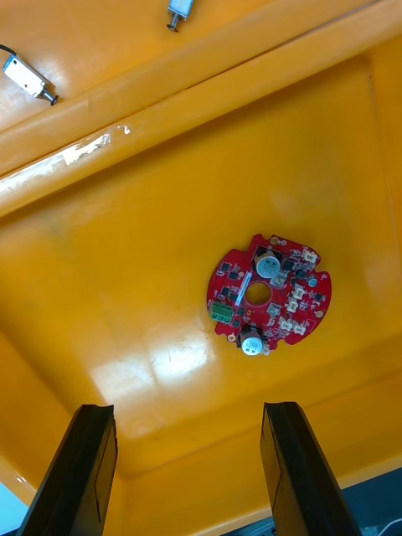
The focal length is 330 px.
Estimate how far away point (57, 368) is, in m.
0.263
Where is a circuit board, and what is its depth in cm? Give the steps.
Location: (267, 295)
Opposite edges: (212, 275), (324, 314)
Apparent size = √((324 - 212)² + (314 - 275)²) = 119 px
True size ≈ 9.0 cm
Depth = focal length · true size / apparent size = 330 · 9.0 / 119 = 25.0 cm
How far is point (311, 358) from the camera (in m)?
0.284
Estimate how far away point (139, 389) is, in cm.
27.8
